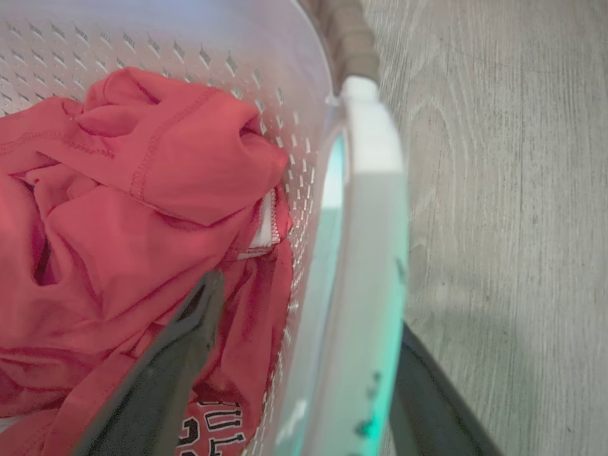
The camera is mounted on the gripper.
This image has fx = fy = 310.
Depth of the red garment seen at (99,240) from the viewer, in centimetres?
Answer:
Maybe 13cm.
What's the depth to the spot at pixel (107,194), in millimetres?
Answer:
About 134mm from the camera.
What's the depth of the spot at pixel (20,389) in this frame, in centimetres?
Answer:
Roughly 14cm from the viewpoint.
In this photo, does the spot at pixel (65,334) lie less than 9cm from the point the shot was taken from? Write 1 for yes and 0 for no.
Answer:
0
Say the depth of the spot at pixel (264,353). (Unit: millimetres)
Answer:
The camera is 153mm from the spot at pixel (264,353).
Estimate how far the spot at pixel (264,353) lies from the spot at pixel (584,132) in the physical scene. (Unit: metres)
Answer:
Straight line: 0.28m.
